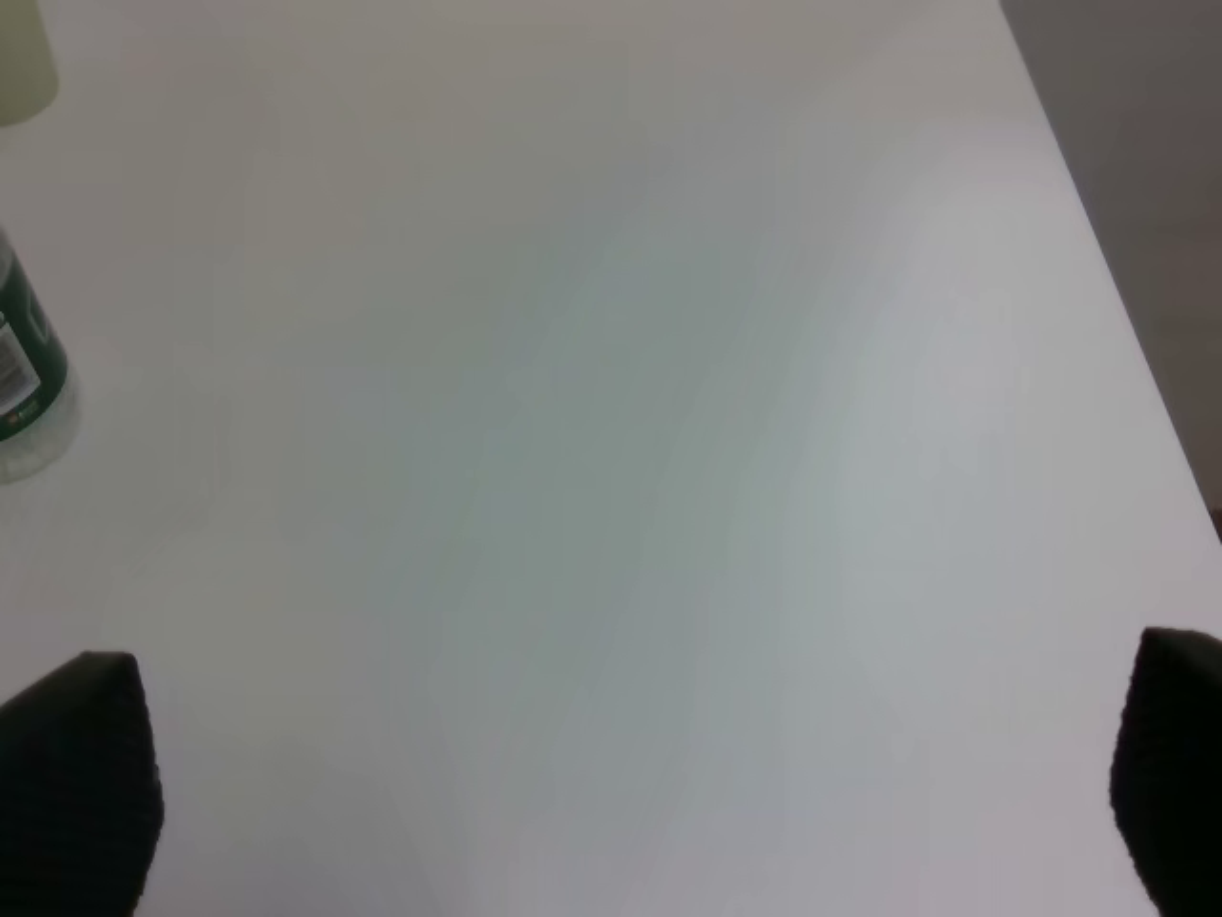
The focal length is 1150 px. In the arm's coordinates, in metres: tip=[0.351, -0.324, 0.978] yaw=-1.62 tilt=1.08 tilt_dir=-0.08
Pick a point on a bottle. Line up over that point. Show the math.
Bottle: at (41, 411)
Going straight down, the gripper lands: below the picture
Error right in the picture ≈ -0.187 m
Error up in the picture ≈ 0.215 m
Picture right, in the arm's axes = (cos(yaw), sin(yaw)) = (cos(-1.62), sin(-1.62)) = (-0.049, -0.999)
Picture up, in the arm's axes = (-sin(yaw), cos(yaw)) = (0.999, -0.049)
Move = error right * picture right + error up * picture up = -0.187 * (-0.049, -0.999) + 0.215 * (0.999, -0.049) = (0.224, 0.176) m
New position = tip + move = (0.351, -0.324) + (0.224, 0.176) = (0.575, -0.148) m
Distance to move = sqrt(0.224^2 + 0.176^2) = 0.285 m
Lined up before the move (within 0.02 m)? 0.285 >= 0.02, so no
